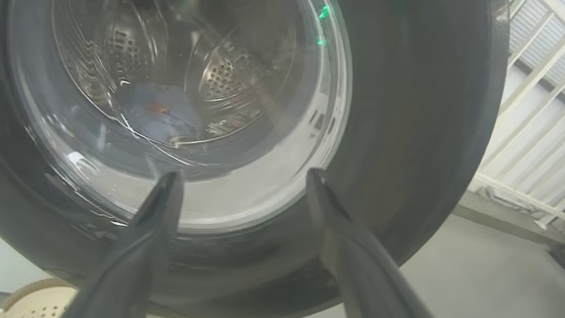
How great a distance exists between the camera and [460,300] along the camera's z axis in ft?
3.600

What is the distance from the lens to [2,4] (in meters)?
0.213

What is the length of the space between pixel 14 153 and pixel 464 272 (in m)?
1.392

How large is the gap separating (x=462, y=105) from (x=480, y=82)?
0.060 ft

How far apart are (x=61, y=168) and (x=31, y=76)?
93 millimetres

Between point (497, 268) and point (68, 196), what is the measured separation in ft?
5.327

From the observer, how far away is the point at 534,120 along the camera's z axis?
5.131 ft

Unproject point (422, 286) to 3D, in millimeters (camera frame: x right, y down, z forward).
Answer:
(417, 383, 1032)

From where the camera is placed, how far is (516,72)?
137.1cm

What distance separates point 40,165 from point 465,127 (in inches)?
14.29

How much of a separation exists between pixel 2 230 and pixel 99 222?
0.089 meters

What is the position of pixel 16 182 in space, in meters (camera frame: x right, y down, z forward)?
(-0.251, 0.024, 0.277)

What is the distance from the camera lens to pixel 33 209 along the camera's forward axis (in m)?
0.290

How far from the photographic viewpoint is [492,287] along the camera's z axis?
1274mm

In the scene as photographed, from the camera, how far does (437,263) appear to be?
119.8 centimetres

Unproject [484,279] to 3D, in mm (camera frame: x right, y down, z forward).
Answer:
(759, 450, 1296)

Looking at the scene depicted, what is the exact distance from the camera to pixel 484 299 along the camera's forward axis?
46.47 inches

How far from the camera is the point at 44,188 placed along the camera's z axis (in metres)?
0.290
